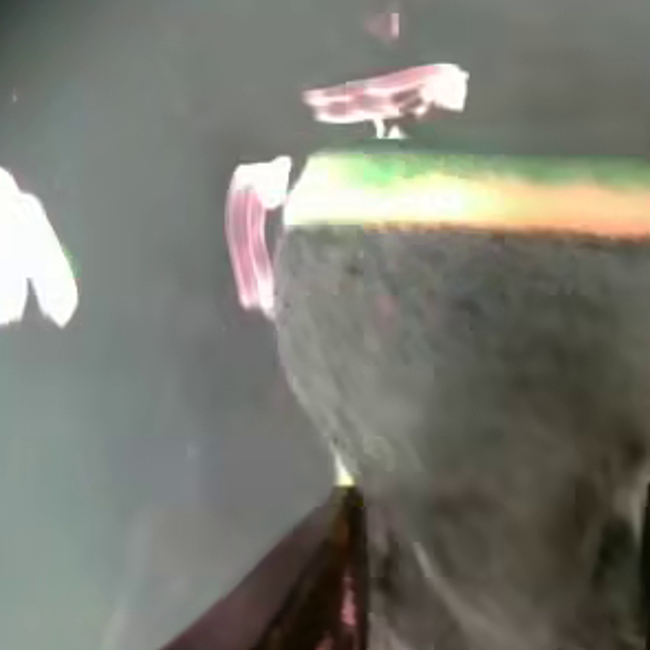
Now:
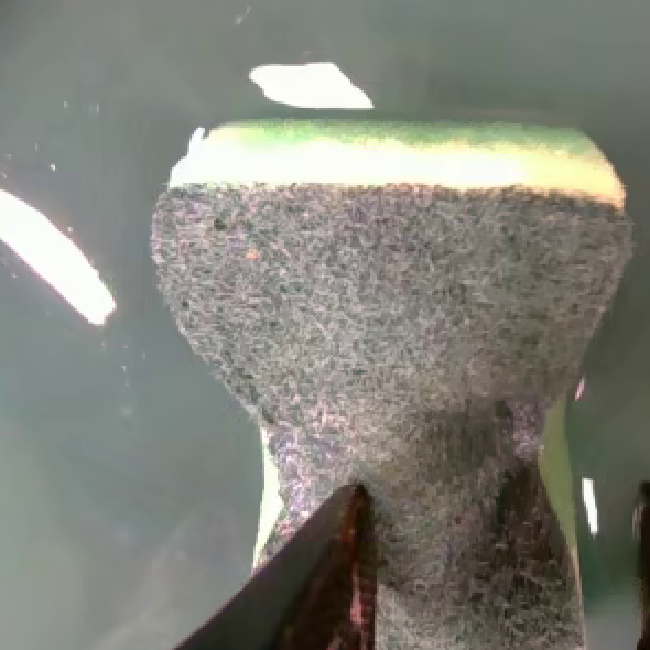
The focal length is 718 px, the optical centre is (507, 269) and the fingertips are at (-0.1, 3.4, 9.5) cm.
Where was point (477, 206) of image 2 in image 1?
[630, 257]
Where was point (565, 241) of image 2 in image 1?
out of view
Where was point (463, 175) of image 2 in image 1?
[604, 220]
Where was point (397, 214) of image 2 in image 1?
[549, 265]
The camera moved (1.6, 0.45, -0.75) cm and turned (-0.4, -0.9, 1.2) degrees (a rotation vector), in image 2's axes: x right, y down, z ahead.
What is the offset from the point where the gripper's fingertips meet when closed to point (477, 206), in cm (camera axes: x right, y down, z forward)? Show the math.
Same point in image 1: (630, 257)
Lens distortion: small
Without the rotation = (630, 257) rotated by (0.4, 0.9, -1.2) degrees = (641, 249)
Shift in x = 641 - 477 = 164 px
Pixels from centre = 641 - 507 = 134 px
Depth = (focal length × move right - pixels from centre × move ahead) / shift = (718 × 1.6 - 134 × (-0.75)) / 164 = (1148.8 - (-100.5)) / 164 = 1249.3 / 164 = 7.6 cm
Right of the camera = (x - centre x) × depth / focal length = (477 - 507) × 7.6 / 718 = -0.3 cm
Down from the camera = (y - centre y) × depth / focal length = (206 - 269) × 7.6 / 718 = -0.7 cm
Offset = (right, down, depth) - fingertips = (-0.3, -0.7, 7.6) - (-0.1, 3.4, 9.5) = (-0.2, -4.1, -1.9) cm
Is that point where the fingertips would close? no
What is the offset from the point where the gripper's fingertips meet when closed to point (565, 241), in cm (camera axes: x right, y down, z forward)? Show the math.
Same point in image 1: out of view, so can't triangulate
Depth by eye ≈ 8.1 cm
Right of the camera = (x - centre x) × depth / focal length = (565 - 507) × 8.1 / 718 = 0.7 cm
Down from the camera = (y - centre y) × depth / focal length = (241 - 269) × 8.1 / 718 = -0.3 cm
Offset = (right, down, depth) - fingertips = (0.7, -0.3, 8.1) - (-0.1, 3.4, 9.5) = (0.8, -3.7, -1.4) cm
Is that point where the fingertips would close? no
